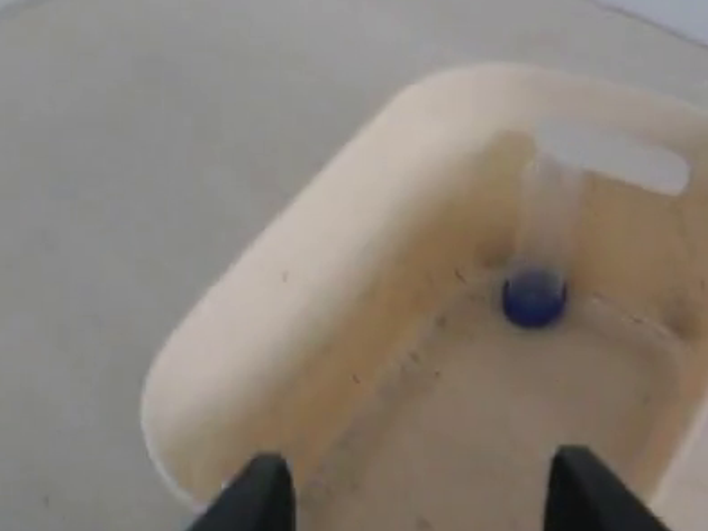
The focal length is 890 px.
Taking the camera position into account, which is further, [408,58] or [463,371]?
[408,58]

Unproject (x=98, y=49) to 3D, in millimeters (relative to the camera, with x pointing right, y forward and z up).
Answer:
(-192, 693, 163)

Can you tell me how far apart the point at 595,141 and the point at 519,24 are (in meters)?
0.29

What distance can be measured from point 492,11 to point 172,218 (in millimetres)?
286

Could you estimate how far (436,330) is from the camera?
47.1cm

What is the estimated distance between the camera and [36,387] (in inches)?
19.44

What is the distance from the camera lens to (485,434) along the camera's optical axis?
42.8 centimetres

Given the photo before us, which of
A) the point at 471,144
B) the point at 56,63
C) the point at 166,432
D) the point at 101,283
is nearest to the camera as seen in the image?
the point at 166,432

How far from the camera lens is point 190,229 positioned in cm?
55.5

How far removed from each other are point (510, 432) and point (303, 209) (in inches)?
6.04

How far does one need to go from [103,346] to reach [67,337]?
0.02 meters

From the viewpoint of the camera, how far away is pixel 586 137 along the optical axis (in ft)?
1.28

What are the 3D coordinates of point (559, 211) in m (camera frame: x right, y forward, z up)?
(0.101, 0.429, 0.027)

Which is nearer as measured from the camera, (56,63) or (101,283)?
(101,283)

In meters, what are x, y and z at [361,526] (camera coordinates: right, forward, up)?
(0.003, 0.407, -0.120)

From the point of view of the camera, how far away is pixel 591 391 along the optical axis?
43.6cm

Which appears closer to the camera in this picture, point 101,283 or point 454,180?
point 454,180

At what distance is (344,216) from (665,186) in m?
0.14

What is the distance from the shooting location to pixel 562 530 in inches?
4.01

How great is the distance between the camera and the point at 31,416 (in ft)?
1.58

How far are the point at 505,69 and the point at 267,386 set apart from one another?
6.87 inches

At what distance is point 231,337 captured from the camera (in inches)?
14.28

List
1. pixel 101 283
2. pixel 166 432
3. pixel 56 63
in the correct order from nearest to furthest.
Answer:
pixel 166 432 → pixel 101 283 → pixel 56 63
